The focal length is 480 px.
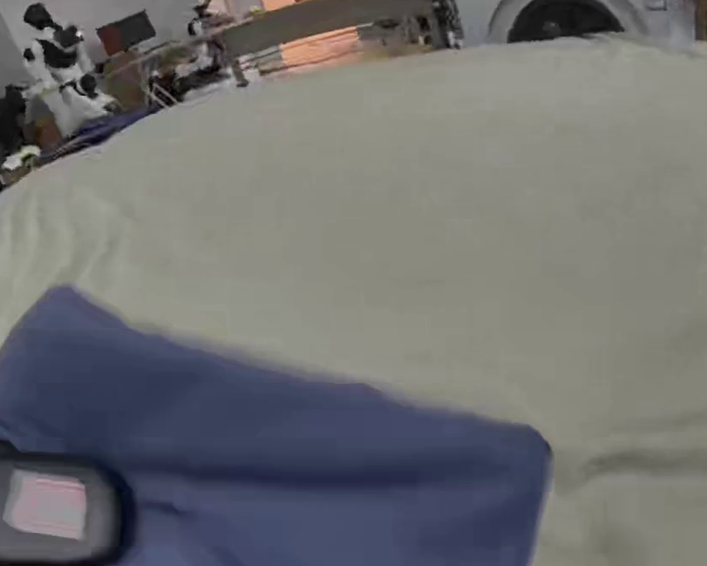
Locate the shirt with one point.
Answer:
(259, 482)

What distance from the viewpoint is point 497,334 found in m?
0.213

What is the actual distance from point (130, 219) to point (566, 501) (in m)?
0.457

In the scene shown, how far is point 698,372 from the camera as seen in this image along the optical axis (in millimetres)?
169

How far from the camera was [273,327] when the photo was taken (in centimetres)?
25.3

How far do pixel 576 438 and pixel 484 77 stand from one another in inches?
22.93

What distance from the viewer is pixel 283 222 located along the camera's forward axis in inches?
14.06

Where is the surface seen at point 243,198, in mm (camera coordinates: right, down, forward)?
(-96, -77, 422)

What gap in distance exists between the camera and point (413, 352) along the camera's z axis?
21.4 centimetres

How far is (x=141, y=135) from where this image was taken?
892 millimetres

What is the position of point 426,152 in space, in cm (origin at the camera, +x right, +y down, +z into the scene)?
(6.4, -11.4, 41.5)

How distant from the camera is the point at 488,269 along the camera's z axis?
0.254 m

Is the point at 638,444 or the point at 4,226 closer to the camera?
the point at 638,444

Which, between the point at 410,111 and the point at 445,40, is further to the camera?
the point at 445,40

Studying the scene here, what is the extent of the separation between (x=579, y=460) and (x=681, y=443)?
42 millimetres

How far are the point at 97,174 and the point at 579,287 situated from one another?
2.430ft

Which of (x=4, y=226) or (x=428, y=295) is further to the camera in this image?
(x=4, y=226)

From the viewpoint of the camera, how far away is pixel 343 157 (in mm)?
448
